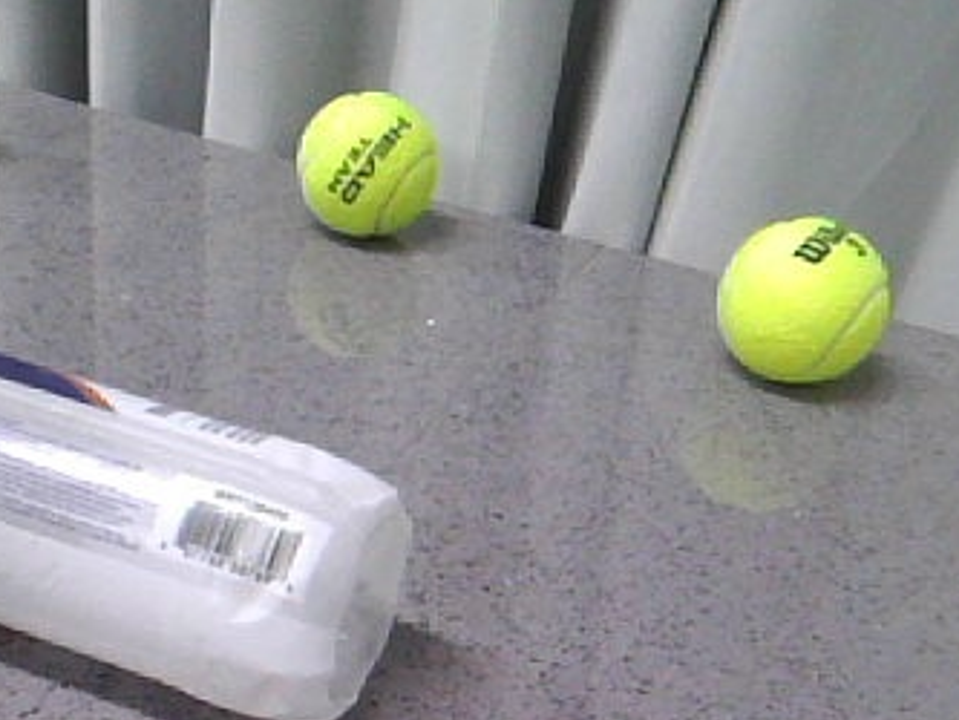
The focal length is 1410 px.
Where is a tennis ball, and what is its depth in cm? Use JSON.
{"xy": [802, 295], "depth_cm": 56.6}
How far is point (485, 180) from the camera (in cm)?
72.1
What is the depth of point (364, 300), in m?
0.627
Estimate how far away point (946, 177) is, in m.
0.668
